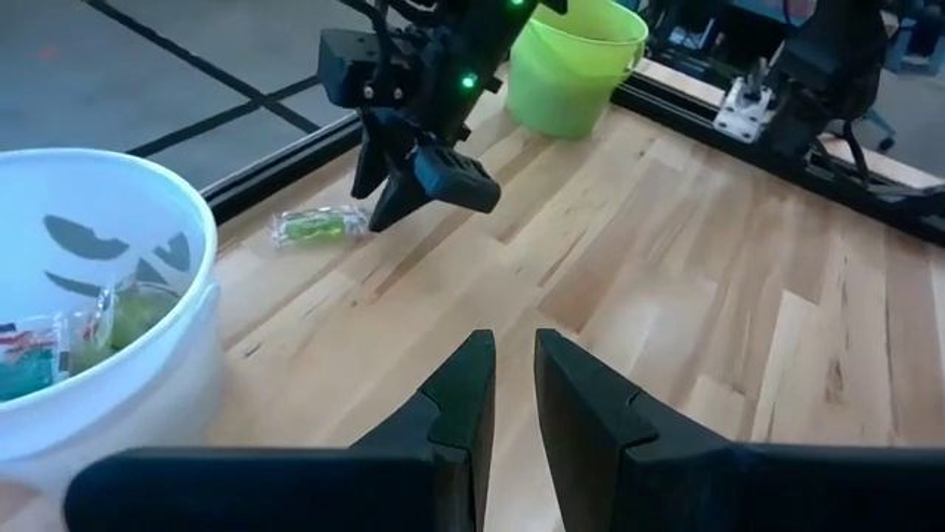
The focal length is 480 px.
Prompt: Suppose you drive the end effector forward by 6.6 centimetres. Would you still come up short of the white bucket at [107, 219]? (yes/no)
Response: yes

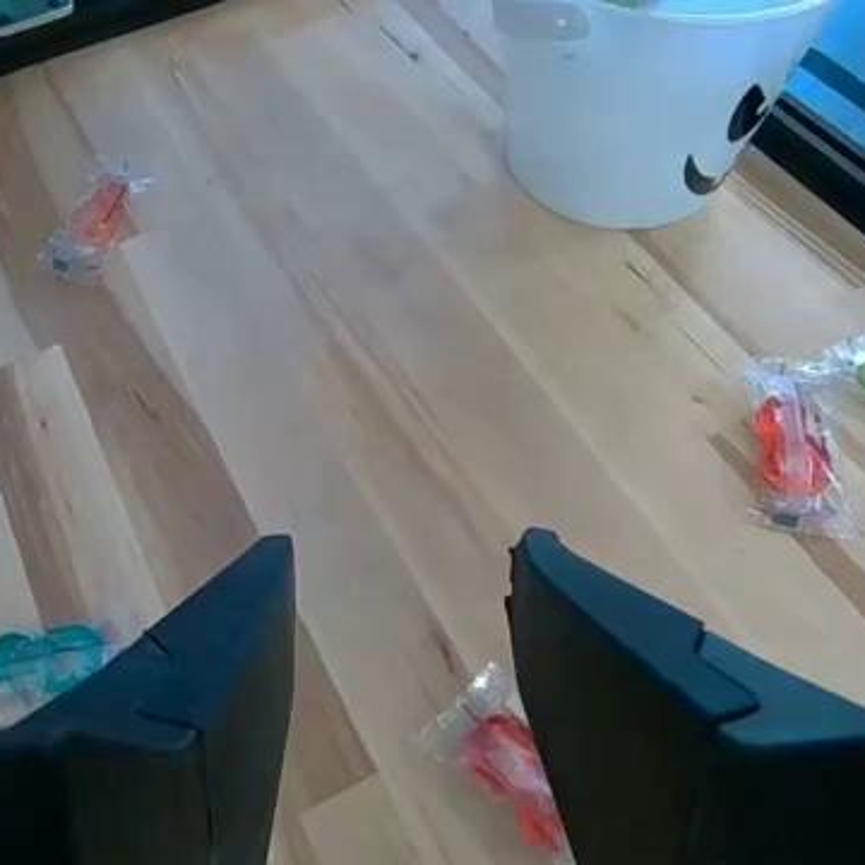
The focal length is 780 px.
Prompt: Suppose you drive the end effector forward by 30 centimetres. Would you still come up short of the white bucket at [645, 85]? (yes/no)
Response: no

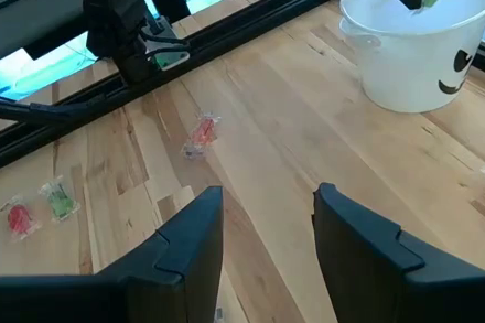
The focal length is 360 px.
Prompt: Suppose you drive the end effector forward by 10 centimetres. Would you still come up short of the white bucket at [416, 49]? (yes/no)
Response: yes

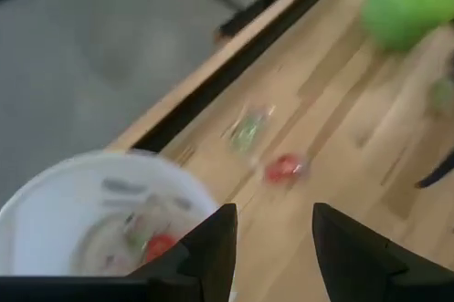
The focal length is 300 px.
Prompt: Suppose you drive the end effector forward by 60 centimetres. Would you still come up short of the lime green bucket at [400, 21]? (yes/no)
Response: no

